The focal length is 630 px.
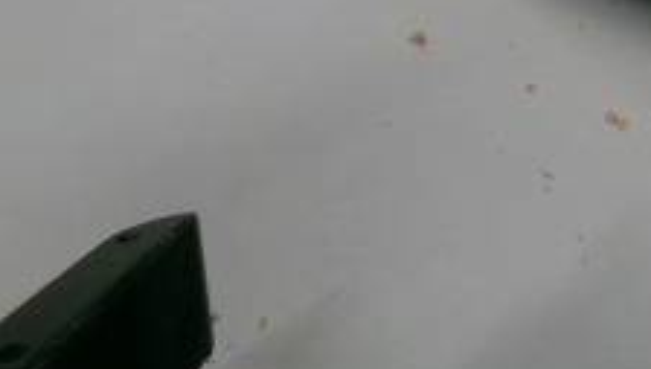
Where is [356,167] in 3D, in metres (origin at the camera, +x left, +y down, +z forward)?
(-0.007, -0.004, 0.143)

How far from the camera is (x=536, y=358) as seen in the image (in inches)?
4.47

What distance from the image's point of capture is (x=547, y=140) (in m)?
0.142

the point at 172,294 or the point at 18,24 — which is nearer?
the point at 172,294

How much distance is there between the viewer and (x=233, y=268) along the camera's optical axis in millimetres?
131

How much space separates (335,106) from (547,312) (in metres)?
0.069

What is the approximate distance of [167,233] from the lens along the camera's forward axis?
85 millimetres

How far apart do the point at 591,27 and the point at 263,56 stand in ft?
0.286

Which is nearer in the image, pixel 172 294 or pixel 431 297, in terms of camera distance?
pixel 172 294

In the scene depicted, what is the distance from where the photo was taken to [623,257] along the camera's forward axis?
123 mm

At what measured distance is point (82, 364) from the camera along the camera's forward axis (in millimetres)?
68

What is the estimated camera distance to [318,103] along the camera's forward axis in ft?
0.507

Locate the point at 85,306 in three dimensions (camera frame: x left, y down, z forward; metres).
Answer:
(0.024, 0.013, 0.070)

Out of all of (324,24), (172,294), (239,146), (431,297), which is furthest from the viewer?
(324,24)

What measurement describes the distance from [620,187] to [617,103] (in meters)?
0.025

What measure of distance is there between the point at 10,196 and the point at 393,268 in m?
0.084

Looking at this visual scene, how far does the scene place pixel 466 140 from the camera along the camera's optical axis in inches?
5.68

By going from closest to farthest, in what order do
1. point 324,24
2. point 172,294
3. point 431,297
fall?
point 172,294 < point 431,297 < point 324,24

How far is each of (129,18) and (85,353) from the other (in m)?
0.127

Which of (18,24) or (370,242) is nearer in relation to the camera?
(370,242)

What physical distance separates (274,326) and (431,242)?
0.036m

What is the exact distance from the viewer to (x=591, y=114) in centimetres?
14.5

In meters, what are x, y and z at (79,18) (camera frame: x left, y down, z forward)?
(0.063, -0.043, 0.179)
